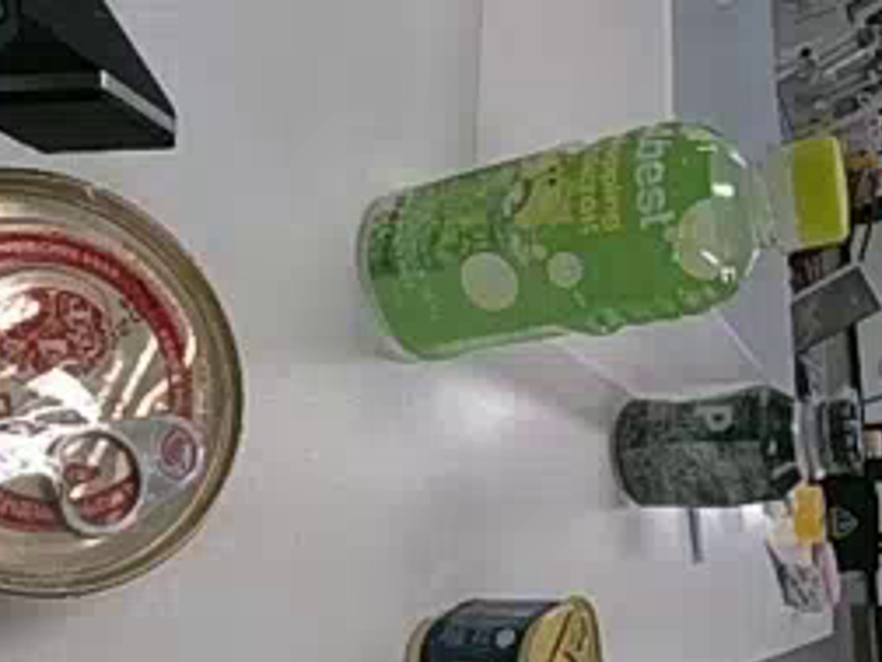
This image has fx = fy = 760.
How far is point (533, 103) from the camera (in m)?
0.395
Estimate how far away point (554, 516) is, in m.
0.372
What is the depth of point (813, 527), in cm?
151.6
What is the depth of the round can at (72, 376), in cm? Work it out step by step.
Actual size ≈ 7.4 cm
Opposite edges: (70, 179), (75, 592)
Size in pixels = √((75 - 70)² + (592 - 179)²) = 413 px
Depth = focal length × actual size / size in pixels = 760 × 7.4 / 413 = 13.6 cm
